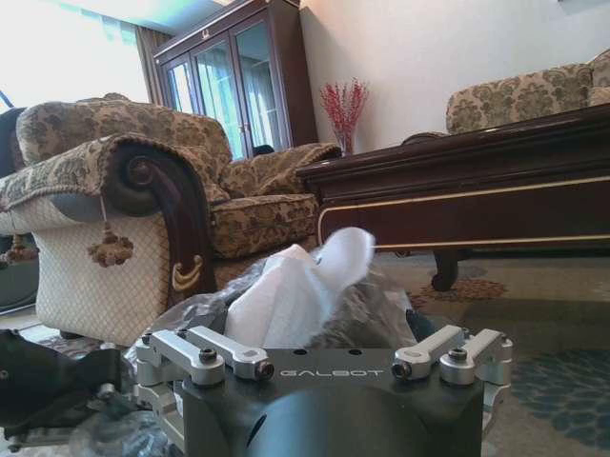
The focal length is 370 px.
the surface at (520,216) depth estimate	0.64 metres
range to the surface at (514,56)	2.38 metres
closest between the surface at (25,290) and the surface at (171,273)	The surface at (171,273)
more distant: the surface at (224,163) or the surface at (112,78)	The surface at (112,78)
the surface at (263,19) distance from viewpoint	2.93 metres
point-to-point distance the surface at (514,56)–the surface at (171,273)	2.52 metres
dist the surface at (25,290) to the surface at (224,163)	1.44 metres
